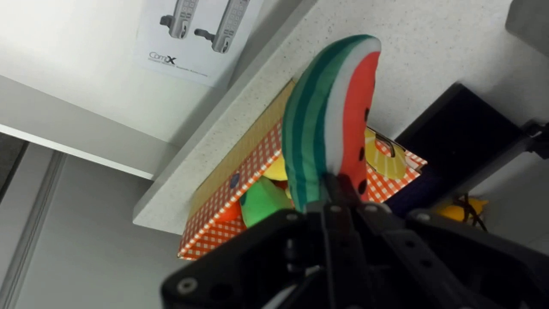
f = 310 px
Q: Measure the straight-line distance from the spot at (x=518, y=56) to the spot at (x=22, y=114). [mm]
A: 671
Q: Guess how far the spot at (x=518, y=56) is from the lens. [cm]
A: 41.6
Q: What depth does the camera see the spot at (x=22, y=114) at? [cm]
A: 43.1
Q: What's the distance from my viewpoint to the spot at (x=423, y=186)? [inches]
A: 21.8
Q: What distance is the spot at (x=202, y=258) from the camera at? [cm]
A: 9.8
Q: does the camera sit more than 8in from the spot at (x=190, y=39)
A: yes
